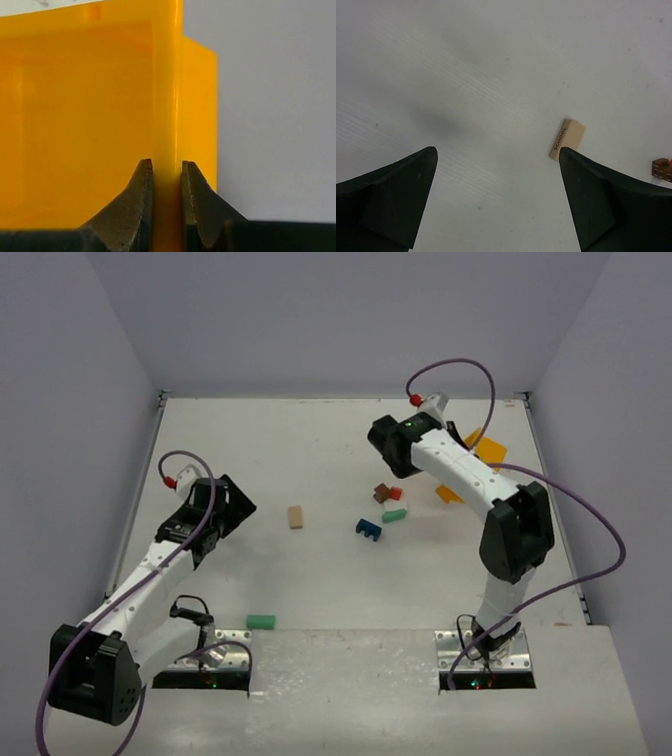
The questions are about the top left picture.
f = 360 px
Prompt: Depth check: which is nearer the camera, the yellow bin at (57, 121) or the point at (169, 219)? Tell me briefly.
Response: It's the point at (169, 219).

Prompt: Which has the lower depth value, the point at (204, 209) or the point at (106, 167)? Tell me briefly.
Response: Looks like the point at (204, 209).

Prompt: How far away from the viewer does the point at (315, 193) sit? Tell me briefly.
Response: Approximately 19.9 inches.

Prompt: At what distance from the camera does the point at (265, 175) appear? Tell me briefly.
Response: Around 20.8 inches.

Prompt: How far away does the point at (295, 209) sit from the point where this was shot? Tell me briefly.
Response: It's about 21.0 inches away.

